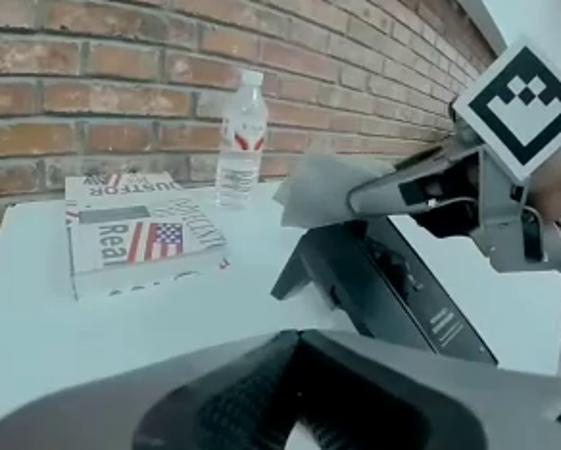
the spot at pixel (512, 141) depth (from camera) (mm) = 139
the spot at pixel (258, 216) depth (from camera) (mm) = 497
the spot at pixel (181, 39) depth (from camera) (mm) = 411
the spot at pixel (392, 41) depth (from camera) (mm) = 716
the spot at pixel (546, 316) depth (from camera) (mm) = 334
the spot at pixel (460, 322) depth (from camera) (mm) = 242
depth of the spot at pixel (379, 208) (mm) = 239
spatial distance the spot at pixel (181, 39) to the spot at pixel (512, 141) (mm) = 482
